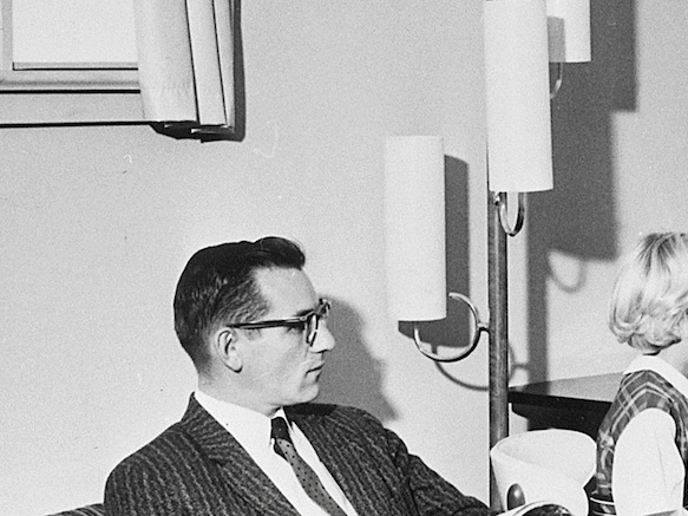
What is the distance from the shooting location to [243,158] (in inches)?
143

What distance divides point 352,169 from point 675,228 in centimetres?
116

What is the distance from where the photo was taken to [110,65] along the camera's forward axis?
3.45 meters

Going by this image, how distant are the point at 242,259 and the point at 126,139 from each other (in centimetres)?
51

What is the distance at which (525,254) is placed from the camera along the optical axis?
4238 millimetres

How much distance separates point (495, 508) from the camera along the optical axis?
381cm

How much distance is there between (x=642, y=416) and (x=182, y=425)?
2.73 ft

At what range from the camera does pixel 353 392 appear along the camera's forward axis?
152 inches

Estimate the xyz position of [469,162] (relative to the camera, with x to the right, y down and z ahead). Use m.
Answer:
(0.28, -0.21, 4.11)

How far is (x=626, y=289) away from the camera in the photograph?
11.2 ft

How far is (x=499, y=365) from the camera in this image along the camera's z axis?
394 cm

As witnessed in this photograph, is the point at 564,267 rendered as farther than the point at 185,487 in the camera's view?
Yes

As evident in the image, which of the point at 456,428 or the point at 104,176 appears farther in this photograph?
the point at 456,428

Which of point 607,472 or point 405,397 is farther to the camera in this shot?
point 405,397

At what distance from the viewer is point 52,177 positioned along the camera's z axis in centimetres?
334

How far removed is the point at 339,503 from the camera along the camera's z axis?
3069 millimetres

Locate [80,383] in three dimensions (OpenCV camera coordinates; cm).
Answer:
(-47, 23, 339)

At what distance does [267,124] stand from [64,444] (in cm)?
75

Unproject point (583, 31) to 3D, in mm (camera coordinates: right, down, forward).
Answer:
(531, -505, 4067)

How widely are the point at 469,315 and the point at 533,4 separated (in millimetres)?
726

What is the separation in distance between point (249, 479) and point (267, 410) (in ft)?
0.47
